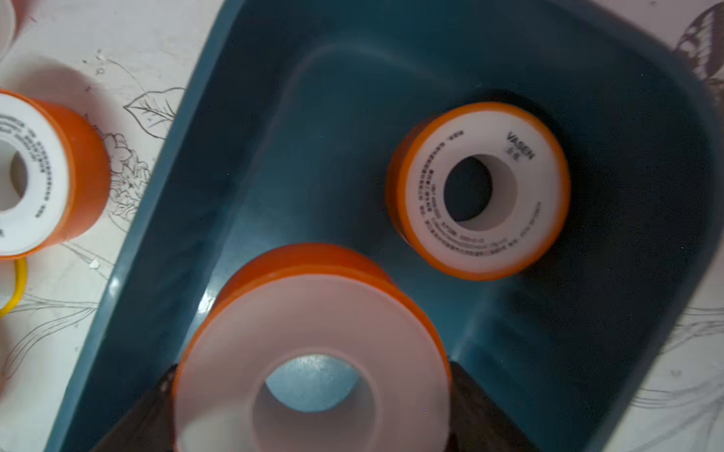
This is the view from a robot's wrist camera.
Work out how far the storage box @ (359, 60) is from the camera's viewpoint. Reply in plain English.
The storage box @ (359, 60) appears at a camera distance of 154 millimeters.

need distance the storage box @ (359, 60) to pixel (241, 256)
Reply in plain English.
The storage box @ (359, 60) and pixel (241, 256) are 109 millimeters apart.

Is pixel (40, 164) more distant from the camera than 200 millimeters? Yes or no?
no

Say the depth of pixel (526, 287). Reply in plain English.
The scene depth at pixel (526, 287) is 166 millimeters.

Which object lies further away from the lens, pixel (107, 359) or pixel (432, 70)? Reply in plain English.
Between pixel (432, 70) and pixel (107, 359), the one that lies farther from the camera is pixel (432, 70).

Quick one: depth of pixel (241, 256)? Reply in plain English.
The camera is separated from pixel (241, 256) by 166 millimeters.

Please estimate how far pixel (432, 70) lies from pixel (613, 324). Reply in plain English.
The Euclidean distance from pixel (432, 70) to pixel (613, 324) measures 115 millimeters.

